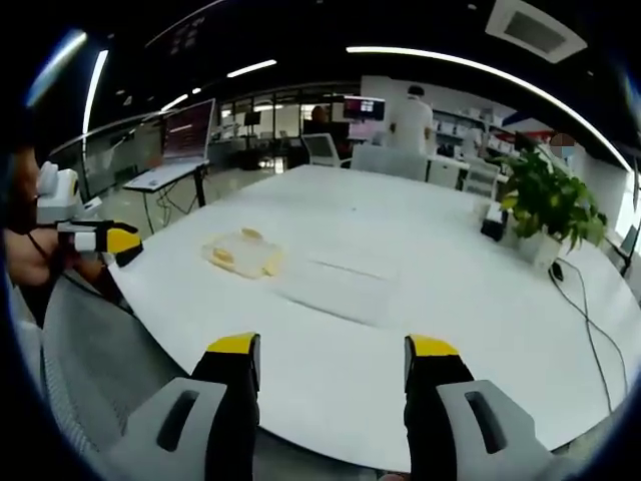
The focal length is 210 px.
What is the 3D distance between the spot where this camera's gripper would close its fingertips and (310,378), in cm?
13.8

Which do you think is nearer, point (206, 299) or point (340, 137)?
point (206, 299)

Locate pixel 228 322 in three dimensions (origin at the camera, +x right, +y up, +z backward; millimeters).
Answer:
(-148, -116, -274)

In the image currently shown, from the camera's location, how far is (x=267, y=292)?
0.334 meters

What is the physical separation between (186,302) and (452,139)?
6.090 meters

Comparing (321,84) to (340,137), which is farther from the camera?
(321,84)

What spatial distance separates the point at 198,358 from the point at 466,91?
6.672 meters

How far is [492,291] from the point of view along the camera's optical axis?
333mm

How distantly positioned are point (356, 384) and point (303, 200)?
59.4cm

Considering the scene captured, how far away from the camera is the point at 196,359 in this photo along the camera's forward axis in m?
0.211

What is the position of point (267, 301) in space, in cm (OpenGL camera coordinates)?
(-9.6, -9.1, -31.7)

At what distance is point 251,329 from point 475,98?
663.6 centimetres

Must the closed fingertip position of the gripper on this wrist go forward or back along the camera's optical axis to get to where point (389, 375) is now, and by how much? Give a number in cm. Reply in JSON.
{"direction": "forward", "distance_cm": 8.8}

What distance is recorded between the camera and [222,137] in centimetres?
462.6

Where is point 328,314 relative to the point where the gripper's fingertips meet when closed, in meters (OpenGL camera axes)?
(-0.013, -0.049, -0.175)

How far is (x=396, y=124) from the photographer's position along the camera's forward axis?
87.27 inches

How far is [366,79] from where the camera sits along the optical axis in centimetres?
452.2

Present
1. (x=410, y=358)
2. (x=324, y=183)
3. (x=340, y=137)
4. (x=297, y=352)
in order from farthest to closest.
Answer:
(x=340, y=137) > (x=324, y=183) > (x=297, y=352) > (x=410, y=358)

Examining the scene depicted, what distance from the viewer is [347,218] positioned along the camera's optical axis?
23.00 inches

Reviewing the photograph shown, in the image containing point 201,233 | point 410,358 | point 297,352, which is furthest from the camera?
point 201,233

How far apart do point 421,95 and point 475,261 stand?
2.699m

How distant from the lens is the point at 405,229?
1.773 ft

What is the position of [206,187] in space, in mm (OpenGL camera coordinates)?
(-2340, 1068, -3483)

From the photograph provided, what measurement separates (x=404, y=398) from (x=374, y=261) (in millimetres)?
274

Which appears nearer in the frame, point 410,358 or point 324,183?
point 410,358

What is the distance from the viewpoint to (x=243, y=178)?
3898mm

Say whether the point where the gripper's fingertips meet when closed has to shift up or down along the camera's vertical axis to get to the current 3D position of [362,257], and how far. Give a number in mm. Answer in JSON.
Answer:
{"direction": "up", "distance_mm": 28}
